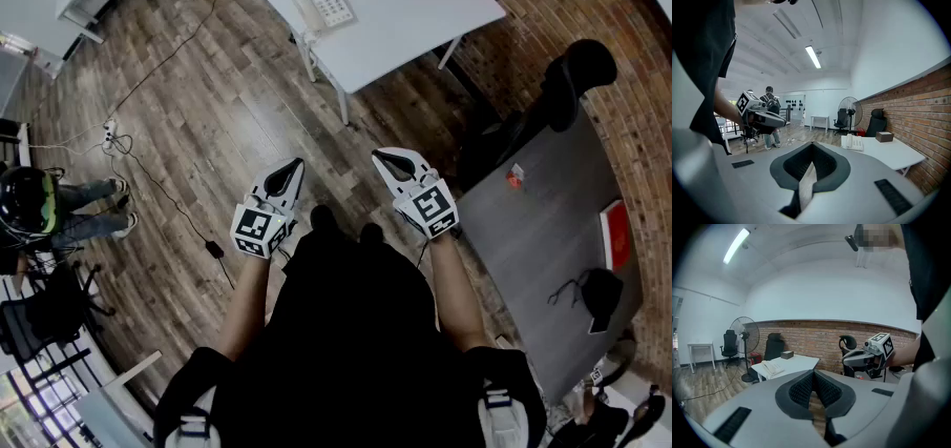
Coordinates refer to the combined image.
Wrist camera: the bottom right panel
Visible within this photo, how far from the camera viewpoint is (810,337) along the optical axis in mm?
1204

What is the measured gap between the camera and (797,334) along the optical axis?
50.21 inches

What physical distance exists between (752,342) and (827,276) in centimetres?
269.1

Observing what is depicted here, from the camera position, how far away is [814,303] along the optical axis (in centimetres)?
107.6

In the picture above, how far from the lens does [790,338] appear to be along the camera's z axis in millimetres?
1309

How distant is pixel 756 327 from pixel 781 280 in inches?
60.60

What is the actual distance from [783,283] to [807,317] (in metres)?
1.161

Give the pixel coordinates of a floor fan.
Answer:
(744,333)

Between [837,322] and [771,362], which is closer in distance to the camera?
[771,362]

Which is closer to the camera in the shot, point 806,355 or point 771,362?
point 771,362

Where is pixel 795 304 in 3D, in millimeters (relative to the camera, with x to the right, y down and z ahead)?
(-341, -599, 1168)

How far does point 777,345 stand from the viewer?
1.249m

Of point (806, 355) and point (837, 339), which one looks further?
point (806, 355)

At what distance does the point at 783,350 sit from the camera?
1231 mm

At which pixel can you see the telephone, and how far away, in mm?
(771, 367), 520 mm

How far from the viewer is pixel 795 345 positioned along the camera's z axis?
127.9 centimetres

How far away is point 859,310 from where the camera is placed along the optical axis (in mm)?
901

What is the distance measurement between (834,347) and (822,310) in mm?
667

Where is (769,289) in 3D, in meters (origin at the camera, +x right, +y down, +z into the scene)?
(-1.203, -1.289, 1.400)
